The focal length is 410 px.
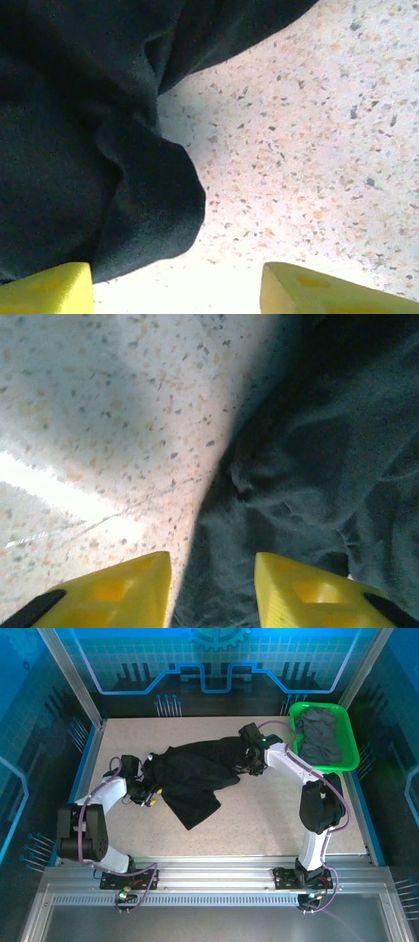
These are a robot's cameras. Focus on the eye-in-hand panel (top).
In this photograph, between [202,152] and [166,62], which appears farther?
[202,152]

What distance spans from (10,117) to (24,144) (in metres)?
0.012

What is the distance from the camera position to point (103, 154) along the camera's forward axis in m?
0.159

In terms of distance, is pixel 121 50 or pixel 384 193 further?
pixel 384 193

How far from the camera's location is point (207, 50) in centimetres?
17.3

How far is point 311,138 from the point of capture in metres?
0.185

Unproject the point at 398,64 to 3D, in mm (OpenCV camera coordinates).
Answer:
(77, -38, 172)

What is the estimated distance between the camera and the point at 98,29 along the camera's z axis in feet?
0.519

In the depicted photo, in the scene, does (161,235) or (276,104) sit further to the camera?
(276,104)

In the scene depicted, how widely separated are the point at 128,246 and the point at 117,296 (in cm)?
9.1

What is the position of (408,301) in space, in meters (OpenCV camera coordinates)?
(0.034, 0.025, 0.075)

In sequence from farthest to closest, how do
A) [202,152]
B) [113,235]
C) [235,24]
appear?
[202,152] → [235,24] → [113,235]

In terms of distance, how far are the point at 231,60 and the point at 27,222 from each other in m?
0.110

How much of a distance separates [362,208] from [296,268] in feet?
0.368

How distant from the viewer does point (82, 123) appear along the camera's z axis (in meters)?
0.164

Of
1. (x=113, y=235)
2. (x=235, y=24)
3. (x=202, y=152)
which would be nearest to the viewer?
(x=113, y=235)

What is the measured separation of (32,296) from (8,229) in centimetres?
9.4

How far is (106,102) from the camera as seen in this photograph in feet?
0.554

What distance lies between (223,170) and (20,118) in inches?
3.70

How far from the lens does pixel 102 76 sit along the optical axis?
164 millimetres

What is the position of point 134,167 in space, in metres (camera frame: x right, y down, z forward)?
(-0.028, 0.004, 0.152)

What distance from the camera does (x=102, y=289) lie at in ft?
0.734

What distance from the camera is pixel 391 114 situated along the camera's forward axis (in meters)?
0.177
